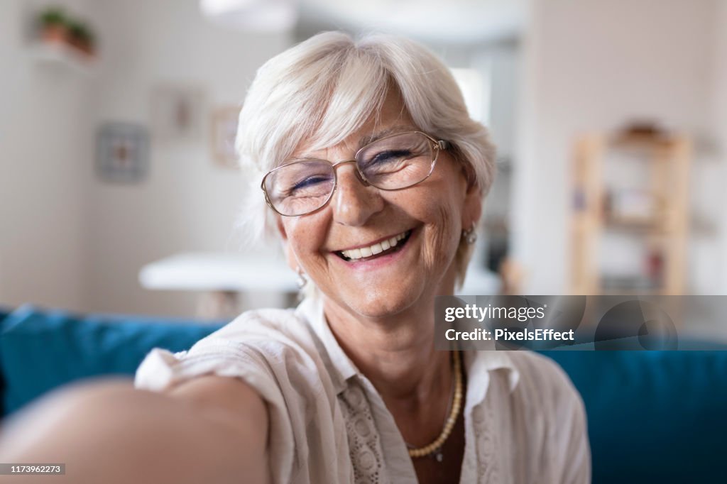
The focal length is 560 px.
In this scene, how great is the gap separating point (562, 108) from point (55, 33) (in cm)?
301

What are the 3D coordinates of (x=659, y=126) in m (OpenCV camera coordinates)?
(1.89, -0.74, 3.60)

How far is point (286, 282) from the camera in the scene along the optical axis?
2354 millimetres

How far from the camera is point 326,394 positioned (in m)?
0.54

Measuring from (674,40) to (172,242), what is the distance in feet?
12.0

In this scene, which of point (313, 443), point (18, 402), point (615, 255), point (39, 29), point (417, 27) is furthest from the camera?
point (417, 27)

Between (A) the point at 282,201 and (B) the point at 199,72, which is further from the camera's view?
(B) the point at 199,72

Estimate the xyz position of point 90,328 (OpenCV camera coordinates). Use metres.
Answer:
(-0.49, 0.16, 1.01)

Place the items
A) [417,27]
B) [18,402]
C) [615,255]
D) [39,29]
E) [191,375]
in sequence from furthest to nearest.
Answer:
[417,27] → [615,255] → [39,29] → [18,402] → [191,375]

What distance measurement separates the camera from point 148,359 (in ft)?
1.22

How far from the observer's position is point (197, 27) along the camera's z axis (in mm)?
4016

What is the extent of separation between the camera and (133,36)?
396 cm

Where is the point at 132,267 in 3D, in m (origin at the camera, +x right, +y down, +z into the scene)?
(-1.65, 0.19, 4.04)

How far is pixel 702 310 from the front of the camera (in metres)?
0.64

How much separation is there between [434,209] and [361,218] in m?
0.08

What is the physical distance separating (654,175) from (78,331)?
140 inches

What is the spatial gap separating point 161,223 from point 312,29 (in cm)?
246

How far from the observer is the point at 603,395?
88 cm

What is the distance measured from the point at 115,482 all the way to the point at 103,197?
4.17 m

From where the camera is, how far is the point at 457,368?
661 millimetres

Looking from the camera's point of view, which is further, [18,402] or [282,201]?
[18,402]

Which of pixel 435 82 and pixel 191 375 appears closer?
pixel 191 375

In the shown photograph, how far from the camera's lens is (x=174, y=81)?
404 centimetres
